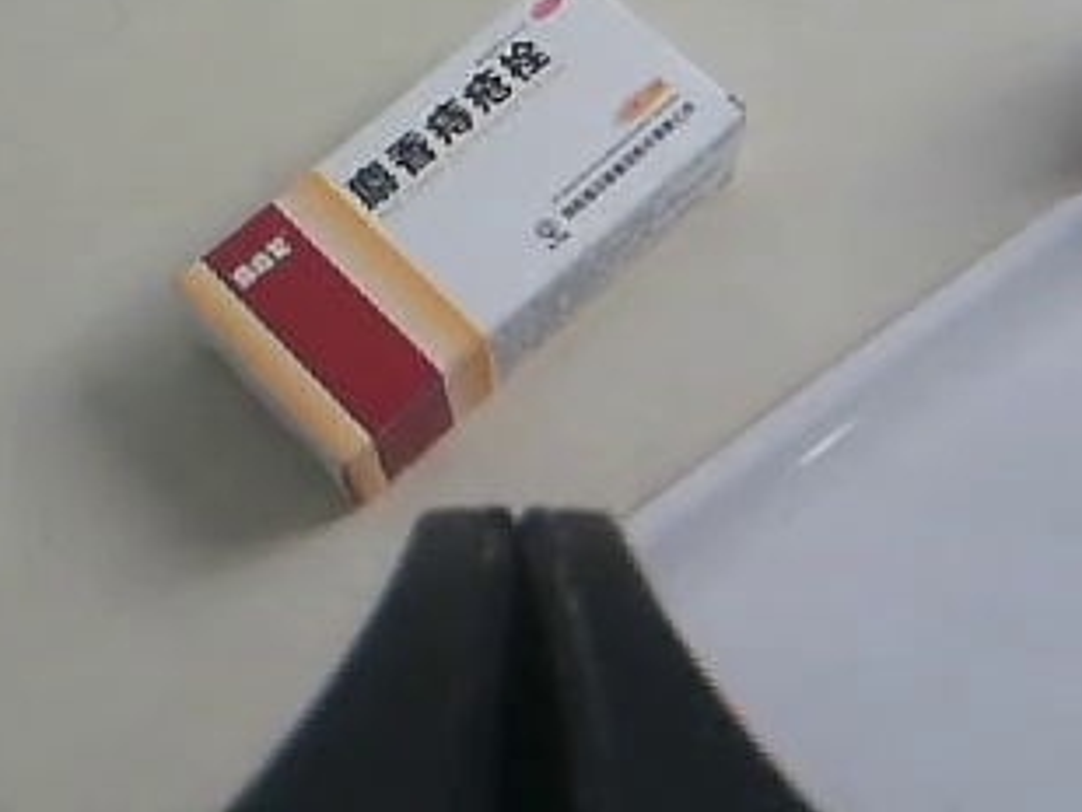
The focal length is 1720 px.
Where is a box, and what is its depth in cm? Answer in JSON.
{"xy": [386, 292], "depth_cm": 37.5}
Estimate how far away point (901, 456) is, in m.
0.384
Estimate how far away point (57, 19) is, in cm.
45.0
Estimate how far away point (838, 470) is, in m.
0.383
